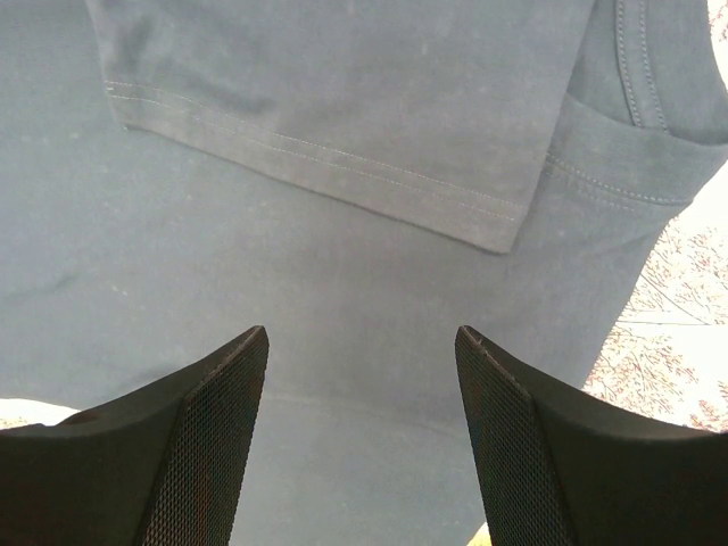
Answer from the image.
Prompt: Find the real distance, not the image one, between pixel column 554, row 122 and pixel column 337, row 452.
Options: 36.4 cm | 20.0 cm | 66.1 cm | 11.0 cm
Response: 20.0 cm

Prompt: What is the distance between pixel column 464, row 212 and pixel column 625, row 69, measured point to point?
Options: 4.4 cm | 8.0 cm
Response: 8.0 cm

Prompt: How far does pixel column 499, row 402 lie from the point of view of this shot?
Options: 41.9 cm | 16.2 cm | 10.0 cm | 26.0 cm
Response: 10.0 cm

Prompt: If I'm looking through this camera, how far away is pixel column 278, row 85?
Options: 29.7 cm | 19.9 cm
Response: 19.9 cm

